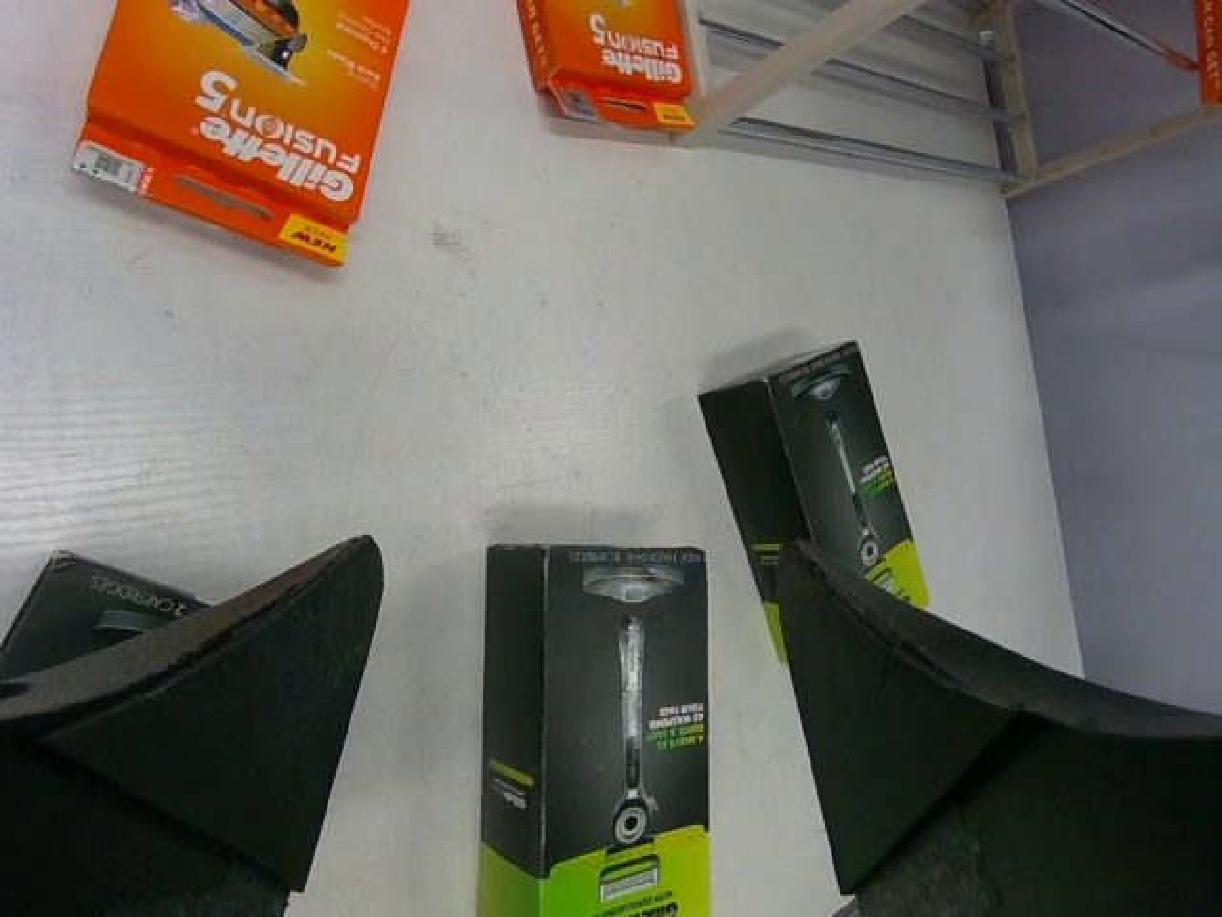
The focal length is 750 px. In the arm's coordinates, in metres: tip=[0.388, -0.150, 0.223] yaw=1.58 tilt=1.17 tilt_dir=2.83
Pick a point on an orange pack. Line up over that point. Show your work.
Orange pack: pixel (235, 109)
Going straight down, the gripper lands at: (303, 573)
Offset right in the picture ≈ -0.049 m
Offset up in the picture ≈ 0.176 m
Picture right, in the arm's axes = (cos(yaw), sin(yaw)) = (cos(1.58), sin(1.58)) = (-0.009, 1.000)
Picture up, in the arm's axes = (-sin(yaw), cos(yaw)) = (-1.000, -0.009)
Move = offset right × picture right + offset up × picture up = -0.049 × (-0.009, 1.000) + 0.176 × (-1.000, -0.009) = (-0.176, -0.051) m
Goal = tip + move = (0.388, -0.150) + (-0.176, -0.051) = (0.212, -0.201) m
Length of the move = √((-0.176)² + (-0.051)²) = 0.183 m
Already lined up (within 0.02 m)? 0.183 ≥ 0.02, so no
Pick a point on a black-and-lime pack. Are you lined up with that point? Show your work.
Black-and-lime pack: pixel (596, 631)
Going straight down, the gripper lands at: (303, 573)
Offset right in the picture ≈ 0.114 m
Offset up in the picture ≈ -0.023 m
Picture right, in the arm's axes = (cos(yaw), sin(yaw)) = (cos(1.58), sin(1.58)) = (-0.009, 1.000)
Picture up, in the arm's axes = (-sin(yaw), cos(yaw)) = (-1.000, -0.009)
Move = offset right × picture right + offset up × picture up = 0.114 × (-0.009, 1.000) + (-0.023) × (-1.000, -0.009) = (0.022, 0.114) m
Goal = tip + move = (0.388, -0.150) + (0.022, 0.114) = (0.410, -0.036) m
Length of the move = √(0.022² + 0.114²) = 0.116 m
Lined up (within 0.02 m)? 0.116 ≥ 0.02, so no
